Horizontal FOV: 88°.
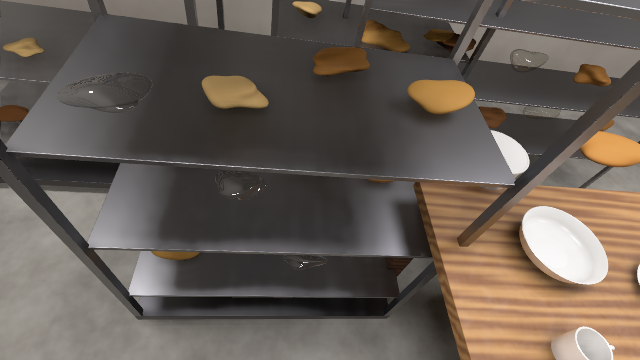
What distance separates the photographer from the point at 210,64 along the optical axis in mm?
896

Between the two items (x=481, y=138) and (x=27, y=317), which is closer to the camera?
(x=481, y=138)

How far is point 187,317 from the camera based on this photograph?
57.59 inches

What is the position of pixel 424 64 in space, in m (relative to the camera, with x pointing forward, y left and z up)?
(1.078, -0.341, 0.377)

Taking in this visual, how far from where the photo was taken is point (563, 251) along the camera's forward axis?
1059mm

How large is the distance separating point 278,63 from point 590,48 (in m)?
3.835

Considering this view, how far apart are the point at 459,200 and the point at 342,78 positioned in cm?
57.6

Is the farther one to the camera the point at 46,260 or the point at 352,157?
the point at 46,260

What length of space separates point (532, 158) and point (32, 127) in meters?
3.047

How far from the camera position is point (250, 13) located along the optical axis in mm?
2895

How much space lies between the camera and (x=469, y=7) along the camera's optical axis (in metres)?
1.532

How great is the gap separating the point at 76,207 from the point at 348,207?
154.5 cm

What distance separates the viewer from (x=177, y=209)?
107.0 cm

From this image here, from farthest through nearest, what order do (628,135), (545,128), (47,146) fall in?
1. (628,135)
2. (545,128)
3. (47,146)

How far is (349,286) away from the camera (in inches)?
56.41

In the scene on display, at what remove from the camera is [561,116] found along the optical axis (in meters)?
3.117

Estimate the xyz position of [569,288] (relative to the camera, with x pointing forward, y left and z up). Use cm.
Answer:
(98.7, -74.5, -32.4)

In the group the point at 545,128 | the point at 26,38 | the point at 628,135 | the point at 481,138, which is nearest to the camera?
the point at 481,138

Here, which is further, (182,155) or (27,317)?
(27,317)

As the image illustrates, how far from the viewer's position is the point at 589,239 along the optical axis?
41.16 inches

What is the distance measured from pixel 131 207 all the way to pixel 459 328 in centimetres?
102.8

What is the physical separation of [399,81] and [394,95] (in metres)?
0.077

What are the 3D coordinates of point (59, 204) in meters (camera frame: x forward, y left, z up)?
(1.784, 1.407, -0.132)
